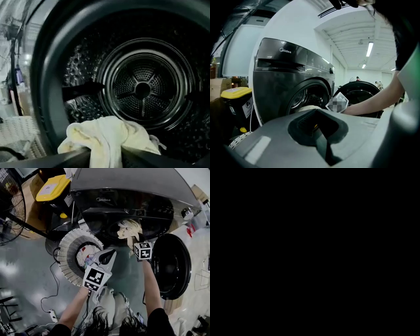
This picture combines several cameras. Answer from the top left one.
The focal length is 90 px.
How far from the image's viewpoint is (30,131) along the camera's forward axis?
0.341 m

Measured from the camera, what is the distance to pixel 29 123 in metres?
0.344

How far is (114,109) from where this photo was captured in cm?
52.3

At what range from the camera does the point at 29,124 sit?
0.344m

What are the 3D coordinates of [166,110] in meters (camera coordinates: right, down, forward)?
(0.350, 0.140, 0.421)

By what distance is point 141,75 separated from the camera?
1.559 ft

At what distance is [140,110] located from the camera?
0.482 meters

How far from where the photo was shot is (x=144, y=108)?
47.4cm

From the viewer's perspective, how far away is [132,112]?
1.648 feet

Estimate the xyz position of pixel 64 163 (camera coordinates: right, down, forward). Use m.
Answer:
(-0.032, 0.058, 0.047)

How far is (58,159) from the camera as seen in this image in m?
0.048
